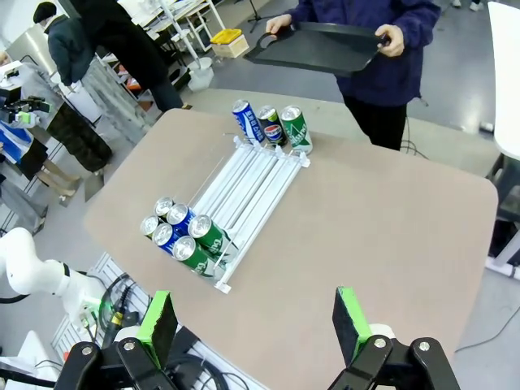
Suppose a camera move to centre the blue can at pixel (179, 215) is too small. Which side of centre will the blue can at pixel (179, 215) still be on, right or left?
Left.
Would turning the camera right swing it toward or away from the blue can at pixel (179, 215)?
Away from.
